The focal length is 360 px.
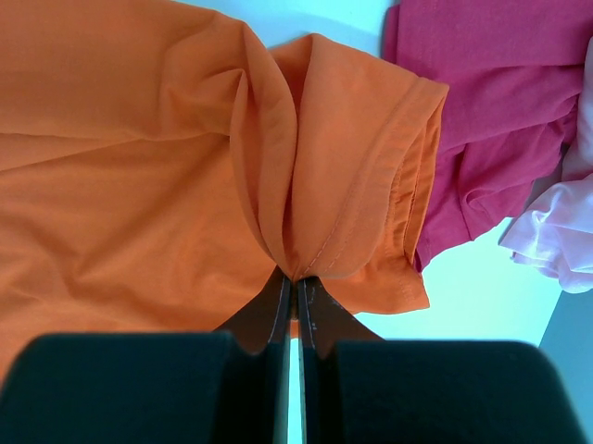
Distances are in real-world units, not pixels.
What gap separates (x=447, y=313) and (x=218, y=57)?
312mm

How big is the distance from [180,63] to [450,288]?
305 mm

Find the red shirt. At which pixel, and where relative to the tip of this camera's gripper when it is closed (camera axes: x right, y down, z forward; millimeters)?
[482,102], offset (129, -104, 99)

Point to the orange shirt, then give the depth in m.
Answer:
(185, 157), 0.236 m

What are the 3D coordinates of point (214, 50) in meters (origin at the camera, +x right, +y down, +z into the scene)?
(-0.047, -0.100, 0.204)

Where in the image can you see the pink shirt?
(556,236)

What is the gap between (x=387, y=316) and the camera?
0.34 metres

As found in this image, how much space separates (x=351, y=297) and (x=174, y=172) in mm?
177

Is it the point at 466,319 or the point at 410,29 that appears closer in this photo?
the point at 410,29

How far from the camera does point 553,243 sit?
346 mm

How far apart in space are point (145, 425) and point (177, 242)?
0.774ft

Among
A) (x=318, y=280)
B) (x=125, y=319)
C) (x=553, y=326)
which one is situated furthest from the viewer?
(x=553, y=326)

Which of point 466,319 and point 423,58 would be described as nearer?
point 423,58

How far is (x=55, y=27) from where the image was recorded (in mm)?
193

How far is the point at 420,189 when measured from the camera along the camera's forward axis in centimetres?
27.2

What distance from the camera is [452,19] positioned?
0.765 ft

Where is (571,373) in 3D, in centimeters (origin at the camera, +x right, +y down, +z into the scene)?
(34.0, 18.2, 44.5)

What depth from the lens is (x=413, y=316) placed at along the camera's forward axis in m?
0.35

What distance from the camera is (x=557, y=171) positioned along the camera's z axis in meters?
0.33

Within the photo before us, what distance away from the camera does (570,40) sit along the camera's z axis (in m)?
0.24
